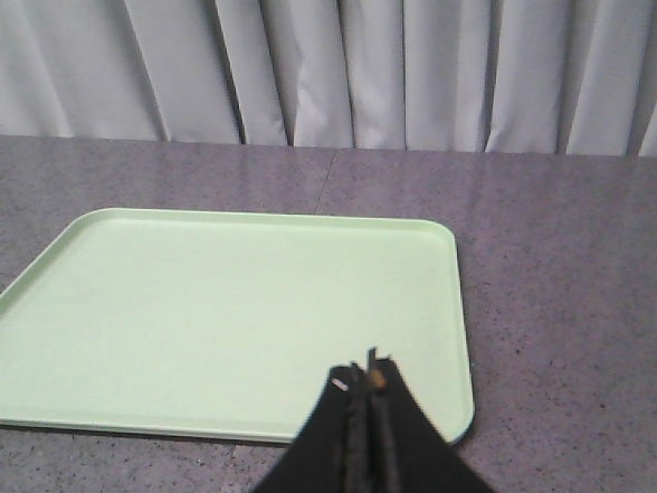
(1) left or right to line up w/ the tray near column 180, row 323? Reply in plain English.
Solution: Going by the photo, left.
(2) what's the forward distance to the tray near column 180, row 323 from the fingertips along the gripper's pointing direction
Reply in plain English.
Solution: Close to 288 mm.
